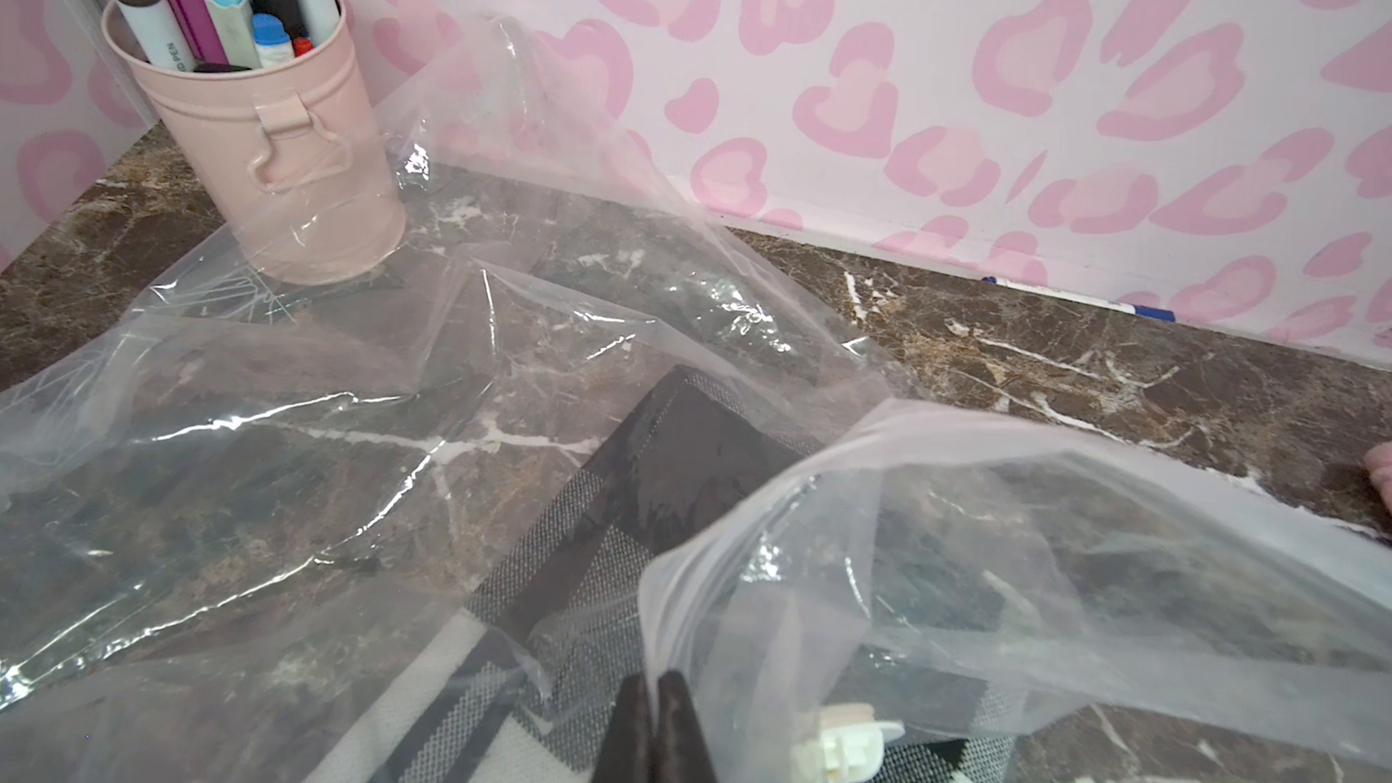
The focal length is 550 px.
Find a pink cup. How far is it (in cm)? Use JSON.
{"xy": [273, 132], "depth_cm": 23.8}
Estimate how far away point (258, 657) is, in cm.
22.7
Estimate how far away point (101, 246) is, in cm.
30.7
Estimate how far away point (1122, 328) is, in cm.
38.7
